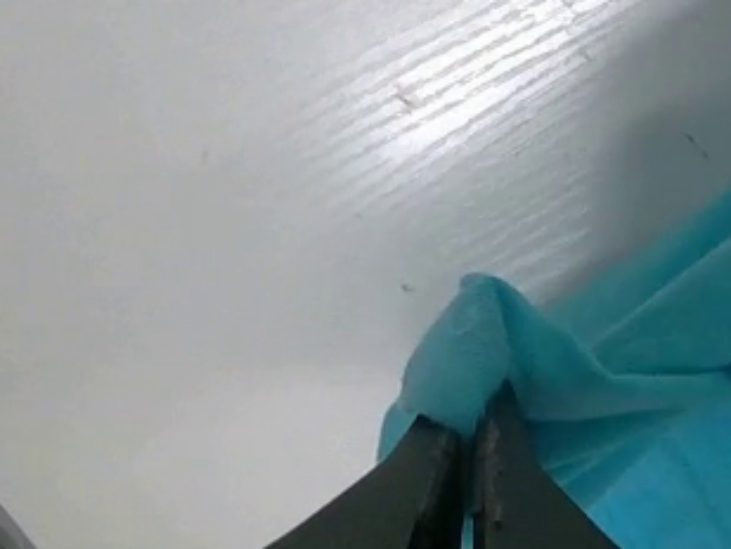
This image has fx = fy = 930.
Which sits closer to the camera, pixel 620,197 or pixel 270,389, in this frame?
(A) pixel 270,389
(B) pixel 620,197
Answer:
(B)
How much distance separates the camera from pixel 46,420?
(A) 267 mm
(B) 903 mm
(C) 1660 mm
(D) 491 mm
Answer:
(A)
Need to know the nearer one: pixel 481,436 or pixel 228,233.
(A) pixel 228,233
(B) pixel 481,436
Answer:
(B)
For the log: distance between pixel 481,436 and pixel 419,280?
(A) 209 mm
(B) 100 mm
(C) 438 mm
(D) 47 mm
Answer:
(B)
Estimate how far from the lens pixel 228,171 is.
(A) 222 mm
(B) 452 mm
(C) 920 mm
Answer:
(A)
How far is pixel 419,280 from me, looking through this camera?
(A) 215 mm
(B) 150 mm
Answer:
(A)
